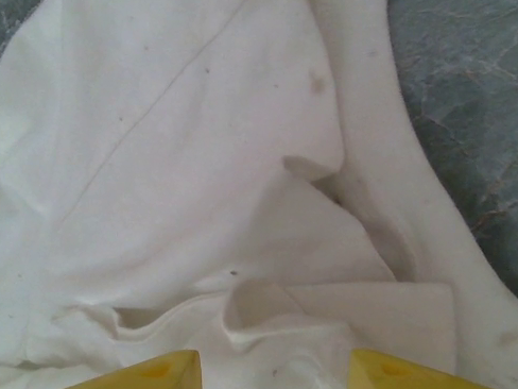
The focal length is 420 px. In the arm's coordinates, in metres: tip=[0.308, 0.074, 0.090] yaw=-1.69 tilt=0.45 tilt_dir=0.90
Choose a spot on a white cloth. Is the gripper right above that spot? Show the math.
White cloth: at (127, 210)
Spot straight below the gripper: (335, 280)
Error right in the image ≈ -0.095 m
Error up in the image ≈ 0.015 m
Image right, in the arm's axes = (cos(yaw), sin(yaw)) = (cos(-1.69), sin(-1.69)) = (-0.119, -0.993)
Image up, in the arm's axes = (-sin(yaw), cos(yaw)) = (0.993, -0.119)
Move = error right × image right + error up × image up = -0.095 × (-0.119, -0.993) + 0.015 × (0.993, -0.119) = (0.026, 0.093) m
Goal = tip + move = (0.308, 0.074) + (0.026, 0.093) = (0.334, 0.167) m
Distance to move = √(0.026² + 0.093²) = 0.097 m
Lined up (within 0.02 m)? 0.097 ≥ 0.02, so no
